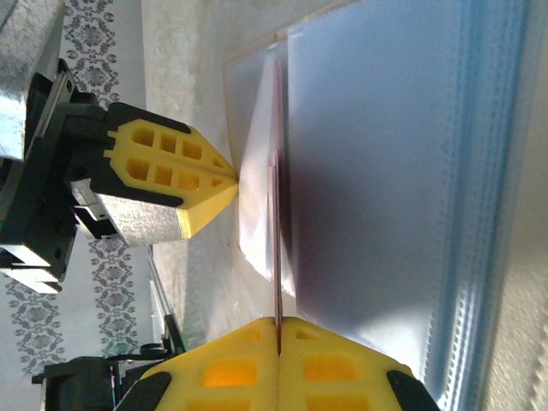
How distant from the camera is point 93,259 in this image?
62.1 cm

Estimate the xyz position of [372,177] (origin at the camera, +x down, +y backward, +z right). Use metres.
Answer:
(-0.009, -0.092, 0.027)

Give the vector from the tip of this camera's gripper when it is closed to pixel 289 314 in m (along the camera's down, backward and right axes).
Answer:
(0.010, -0.052, 0.006)

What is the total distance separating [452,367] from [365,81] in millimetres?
75

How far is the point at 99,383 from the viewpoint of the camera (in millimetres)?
348

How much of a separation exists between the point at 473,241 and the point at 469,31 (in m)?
0.041

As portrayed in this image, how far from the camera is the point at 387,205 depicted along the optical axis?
0.089m

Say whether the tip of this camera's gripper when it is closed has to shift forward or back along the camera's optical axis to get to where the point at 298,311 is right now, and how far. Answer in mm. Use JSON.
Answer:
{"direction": "forward", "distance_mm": 44}

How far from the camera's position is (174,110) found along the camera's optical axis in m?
0.337

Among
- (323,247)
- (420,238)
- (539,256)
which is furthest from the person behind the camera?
(323,247)

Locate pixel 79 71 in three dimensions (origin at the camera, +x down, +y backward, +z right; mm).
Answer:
(-217, -526, -308)

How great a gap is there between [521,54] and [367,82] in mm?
37

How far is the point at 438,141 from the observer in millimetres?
72

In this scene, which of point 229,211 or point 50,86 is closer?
point 50,86

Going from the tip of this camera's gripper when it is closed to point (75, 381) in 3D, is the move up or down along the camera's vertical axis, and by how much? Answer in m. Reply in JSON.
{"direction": "down", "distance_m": 0.141}

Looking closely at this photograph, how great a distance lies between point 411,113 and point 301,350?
59mm

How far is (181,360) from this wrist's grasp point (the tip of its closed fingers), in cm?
3.2

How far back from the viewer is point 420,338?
8.4cm

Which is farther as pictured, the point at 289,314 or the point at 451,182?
the point at 289,314

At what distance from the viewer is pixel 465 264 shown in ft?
0.237

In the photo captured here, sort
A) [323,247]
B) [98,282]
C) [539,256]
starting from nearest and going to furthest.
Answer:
[539,256] → [323,247] → [98,282]

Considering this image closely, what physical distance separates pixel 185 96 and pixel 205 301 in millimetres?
179

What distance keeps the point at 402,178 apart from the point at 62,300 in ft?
2.319

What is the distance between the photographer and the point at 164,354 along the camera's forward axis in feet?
1.403

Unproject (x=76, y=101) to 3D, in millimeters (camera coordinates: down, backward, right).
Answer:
(-59, -183, -108)

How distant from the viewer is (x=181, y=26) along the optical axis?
0.926 feet

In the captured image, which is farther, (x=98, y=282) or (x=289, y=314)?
(x=98, y=282)
